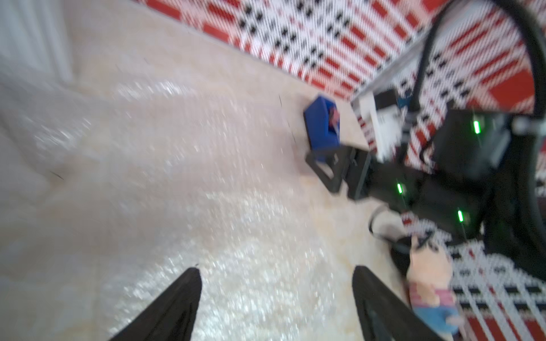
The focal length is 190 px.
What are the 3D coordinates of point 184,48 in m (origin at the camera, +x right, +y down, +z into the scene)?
(-0.181, -0.224, 0.382)

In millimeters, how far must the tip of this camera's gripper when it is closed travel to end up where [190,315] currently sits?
42

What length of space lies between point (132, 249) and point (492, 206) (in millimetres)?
368

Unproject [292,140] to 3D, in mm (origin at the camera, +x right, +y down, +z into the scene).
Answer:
(40, -61, 442)

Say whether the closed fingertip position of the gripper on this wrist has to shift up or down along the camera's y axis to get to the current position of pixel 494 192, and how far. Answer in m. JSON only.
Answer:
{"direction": "up", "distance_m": 0.029}

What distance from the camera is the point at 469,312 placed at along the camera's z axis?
0.498 metres

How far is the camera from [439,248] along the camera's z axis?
1.343ft

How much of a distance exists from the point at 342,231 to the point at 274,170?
0.189 meters

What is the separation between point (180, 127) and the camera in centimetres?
30.2

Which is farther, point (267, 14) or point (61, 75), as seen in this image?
point (267, 14)

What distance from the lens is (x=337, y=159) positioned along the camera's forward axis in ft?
0.887

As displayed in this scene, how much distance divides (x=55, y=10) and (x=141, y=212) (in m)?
0.206

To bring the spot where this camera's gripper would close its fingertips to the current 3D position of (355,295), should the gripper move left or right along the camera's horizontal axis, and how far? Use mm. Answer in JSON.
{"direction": "right", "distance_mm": 39}

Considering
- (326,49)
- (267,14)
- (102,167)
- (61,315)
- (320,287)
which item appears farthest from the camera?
(326,49)

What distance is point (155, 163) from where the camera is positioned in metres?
0.258

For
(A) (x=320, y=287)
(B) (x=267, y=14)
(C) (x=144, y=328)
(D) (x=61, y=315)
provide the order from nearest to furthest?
(C) (x=144, y=328)
(D) (x=61, y=315)
(A) (x=320, y=287)
(B) (x=267, y=14)

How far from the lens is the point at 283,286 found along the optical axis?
0.282 meters

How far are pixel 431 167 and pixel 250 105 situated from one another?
12.94 inches

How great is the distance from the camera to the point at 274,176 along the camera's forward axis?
365 mm

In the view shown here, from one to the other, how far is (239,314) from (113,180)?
0.215 metres

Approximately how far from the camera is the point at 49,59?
20.5 cm

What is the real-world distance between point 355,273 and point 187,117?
0.315m

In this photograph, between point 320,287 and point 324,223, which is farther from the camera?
point 324,223

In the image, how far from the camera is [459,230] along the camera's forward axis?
0.635ft

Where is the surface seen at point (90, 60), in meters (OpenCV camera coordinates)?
(-0.261, -0.144, 0.270)

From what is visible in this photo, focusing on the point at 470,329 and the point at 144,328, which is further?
the point at 470,329

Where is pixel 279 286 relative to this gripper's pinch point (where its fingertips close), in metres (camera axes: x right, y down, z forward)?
(0.007, 0.111, 0.184)
